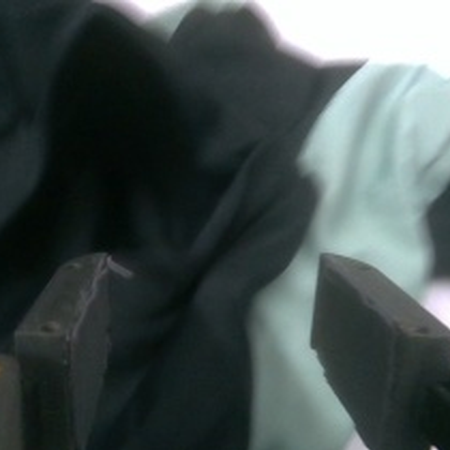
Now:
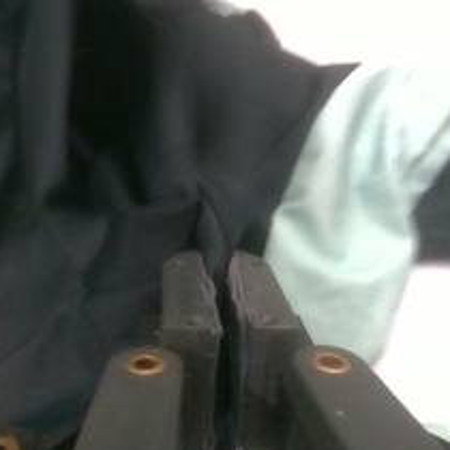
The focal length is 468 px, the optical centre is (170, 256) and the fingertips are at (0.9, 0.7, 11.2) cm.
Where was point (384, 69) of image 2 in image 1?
[394, 67]
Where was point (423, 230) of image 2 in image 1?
[436, 242]
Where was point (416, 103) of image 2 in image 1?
[428, 104]
